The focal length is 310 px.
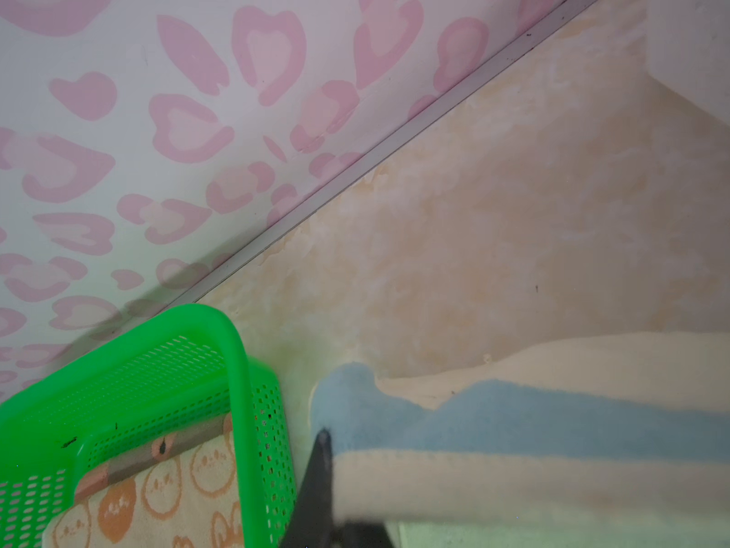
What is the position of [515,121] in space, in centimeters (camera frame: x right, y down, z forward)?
(12.6, -12.0, 27.4)

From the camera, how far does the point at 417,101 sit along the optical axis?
32.4 cm

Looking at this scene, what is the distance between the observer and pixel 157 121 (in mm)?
226

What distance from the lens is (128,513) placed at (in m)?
0.247

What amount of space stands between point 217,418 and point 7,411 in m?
0.224

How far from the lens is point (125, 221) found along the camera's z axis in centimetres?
27.5

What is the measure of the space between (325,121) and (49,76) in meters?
0.202

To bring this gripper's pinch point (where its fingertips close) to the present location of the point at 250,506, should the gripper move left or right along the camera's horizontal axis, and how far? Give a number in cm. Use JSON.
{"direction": "left", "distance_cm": 5.2}

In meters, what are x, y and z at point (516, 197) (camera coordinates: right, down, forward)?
(0.118, -0.057, 0.257)

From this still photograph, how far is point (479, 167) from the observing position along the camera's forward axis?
0.275 metres

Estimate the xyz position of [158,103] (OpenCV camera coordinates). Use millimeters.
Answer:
(-157, -120, 217)

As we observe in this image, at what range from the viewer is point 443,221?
0.892 ft

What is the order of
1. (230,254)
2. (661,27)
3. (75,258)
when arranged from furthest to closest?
(230,254) > (75,258) > (661,27)

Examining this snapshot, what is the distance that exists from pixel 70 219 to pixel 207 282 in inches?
5.92

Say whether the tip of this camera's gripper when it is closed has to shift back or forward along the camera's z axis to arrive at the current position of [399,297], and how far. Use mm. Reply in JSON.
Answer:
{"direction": "forward", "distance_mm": 173}

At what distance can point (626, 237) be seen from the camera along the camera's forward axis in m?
0.224

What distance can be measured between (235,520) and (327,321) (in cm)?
15.9

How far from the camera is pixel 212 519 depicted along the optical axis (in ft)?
0.746

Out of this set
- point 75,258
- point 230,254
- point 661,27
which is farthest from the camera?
point 230,254

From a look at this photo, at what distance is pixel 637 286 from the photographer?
215mm

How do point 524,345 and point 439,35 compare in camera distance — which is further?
point 439,35

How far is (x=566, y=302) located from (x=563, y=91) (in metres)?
0.164

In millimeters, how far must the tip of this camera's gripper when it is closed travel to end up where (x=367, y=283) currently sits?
192

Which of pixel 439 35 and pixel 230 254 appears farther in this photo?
pixel 230 254

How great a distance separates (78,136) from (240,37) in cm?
13.9

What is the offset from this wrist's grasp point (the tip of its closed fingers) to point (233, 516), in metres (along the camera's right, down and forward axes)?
(-0.090, 0.122, 0.131)

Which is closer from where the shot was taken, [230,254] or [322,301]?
[322,301]
